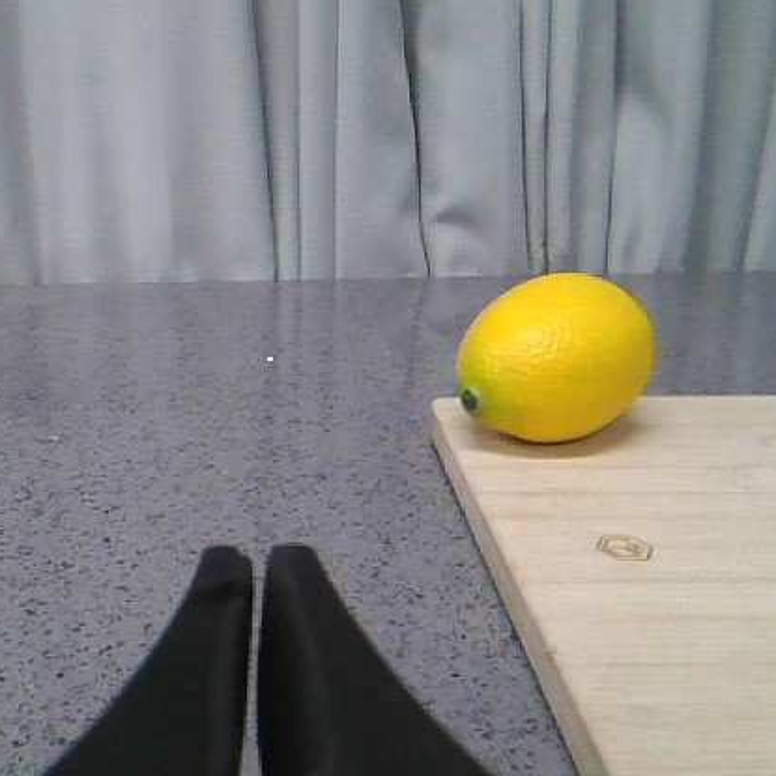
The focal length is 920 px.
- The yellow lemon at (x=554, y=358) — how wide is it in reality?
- 3 in
